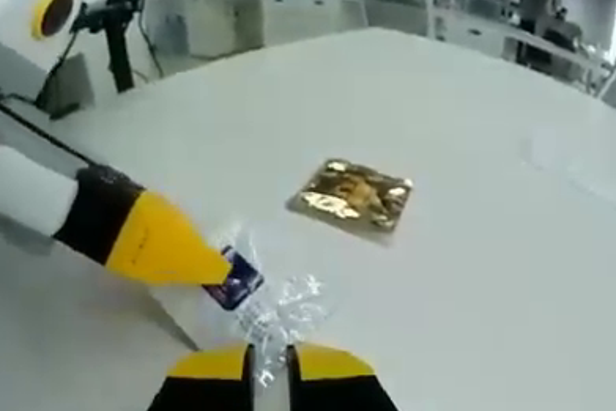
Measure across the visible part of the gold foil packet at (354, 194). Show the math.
True size ≈ 6.3 cm
Edges: (308, 180), (402, 209)
Apparent size = √((402 - 308)² + (209 - 180)²) = 98 px
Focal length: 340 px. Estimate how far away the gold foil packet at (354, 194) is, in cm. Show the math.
Depth = focal length · true size / apparent size = 340 · 6.3 / 98 = 21.9 cm
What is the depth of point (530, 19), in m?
2.246
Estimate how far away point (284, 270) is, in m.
0.160
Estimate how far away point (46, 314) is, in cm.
13.5
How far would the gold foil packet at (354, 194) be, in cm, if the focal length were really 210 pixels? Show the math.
Depth = focal length · true size / apparent size = 210 · 6.3 / 98 = 13.5 cm
